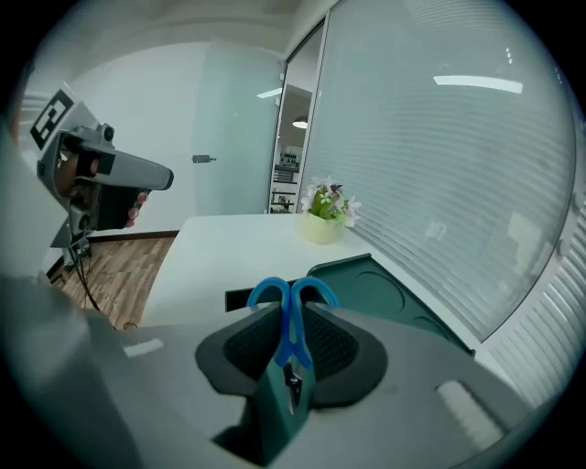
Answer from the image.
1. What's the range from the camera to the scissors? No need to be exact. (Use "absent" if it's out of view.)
102 mm.
